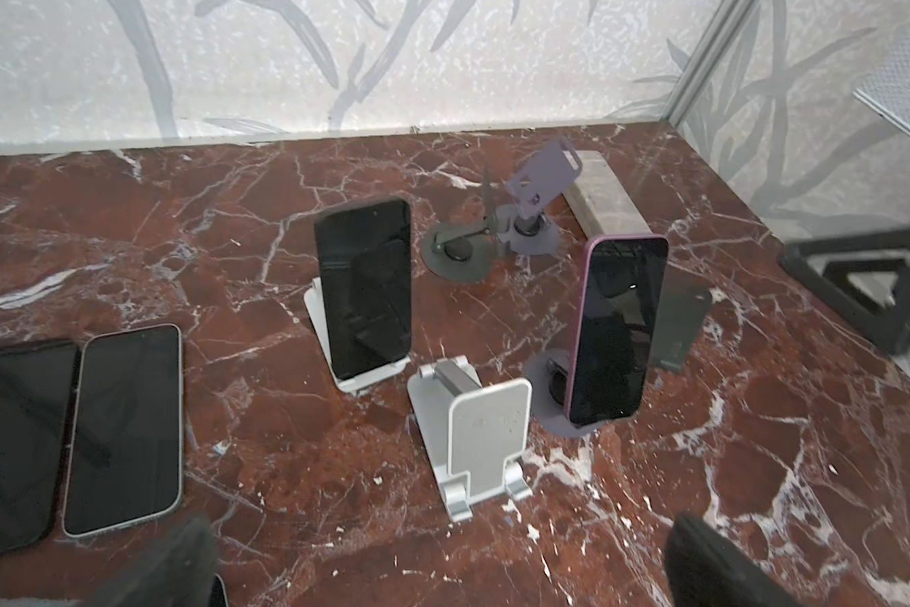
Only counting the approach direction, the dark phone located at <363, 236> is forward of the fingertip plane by 24.3cm.
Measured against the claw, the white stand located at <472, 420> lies right.
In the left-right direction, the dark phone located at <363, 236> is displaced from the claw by 5.4cm left.
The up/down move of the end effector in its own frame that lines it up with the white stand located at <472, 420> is 13.7cm down.
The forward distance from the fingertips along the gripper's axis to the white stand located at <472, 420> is 18.0cm.
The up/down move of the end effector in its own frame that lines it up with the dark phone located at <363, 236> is 3.3cm down.
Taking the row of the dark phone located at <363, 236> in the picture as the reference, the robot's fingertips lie below it.
